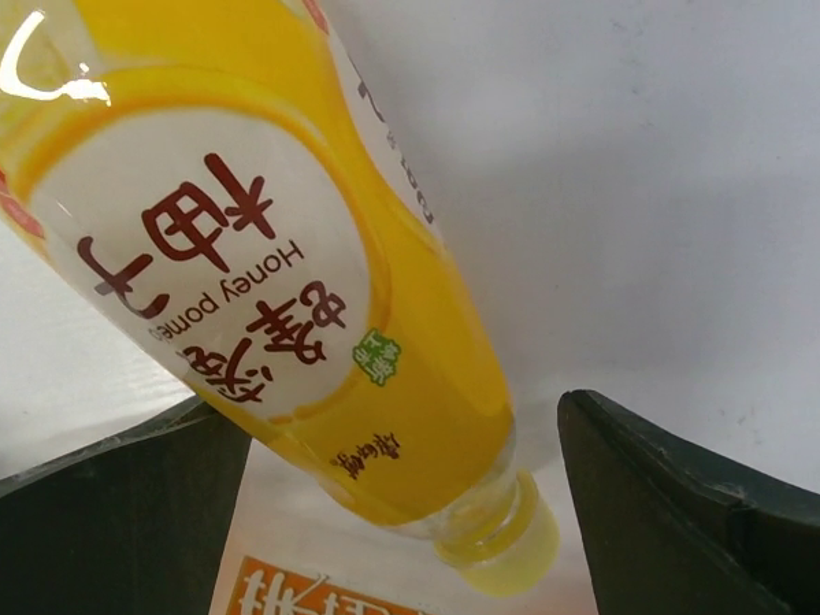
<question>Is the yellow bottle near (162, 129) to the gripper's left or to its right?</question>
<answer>left</answer>
